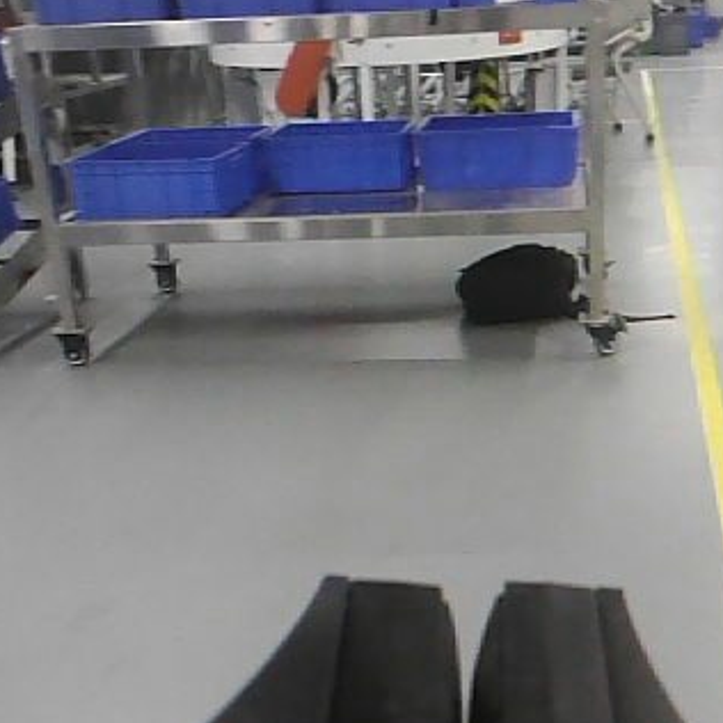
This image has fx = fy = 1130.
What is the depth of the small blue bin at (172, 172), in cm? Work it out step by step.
True size ≈ 49.9 cm
Endpoints: (72, 176), (259, 170)
Size in pixels = sqrt((259 - 72)^2 + (176 - 170)^2) = 187 px
Distance = focal length * true size / size in pixels = 1130 * 49.9 / 187 = 301.5 cm
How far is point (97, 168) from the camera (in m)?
2.915
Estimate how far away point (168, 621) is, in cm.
183.1
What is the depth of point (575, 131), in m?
3.076
